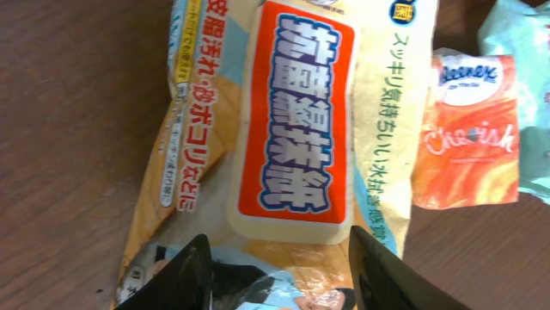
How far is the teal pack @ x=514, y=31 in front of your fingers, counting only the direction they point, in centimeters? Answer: It's 8.0 cm.
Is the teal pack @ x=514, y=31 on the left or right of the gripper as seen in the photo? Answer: My answer: right.
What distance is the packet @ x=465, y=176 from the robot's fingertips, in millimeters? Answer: It measures 103 mm.
